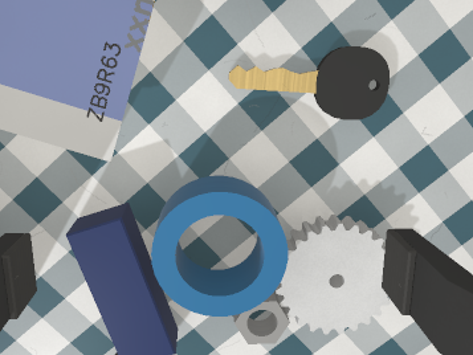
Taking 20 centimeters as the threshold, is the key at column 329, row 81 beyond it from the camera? no
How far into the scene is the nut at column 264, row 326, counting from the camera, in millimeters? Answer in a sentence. In camera coordinates, the nut at column 264, row 326 has a depth of 181 millimeters.
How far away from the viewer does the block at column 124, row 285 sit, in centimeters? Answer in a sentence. The range from the camera to the block at column 124, row 285 is 15.7 centimeters.
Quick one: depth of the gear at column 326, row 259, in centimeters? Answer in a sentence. Seen from the camera, the gear at column 326, row 259 lies at a depth of 16.8 centimeters.
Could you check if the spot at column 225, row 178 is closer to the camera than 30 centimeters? yes
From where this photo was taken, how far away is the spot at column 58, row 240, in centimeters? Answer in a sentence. In camera coordinates, the spot at column 58, row 240 has a depth of 16.7 centimeters.
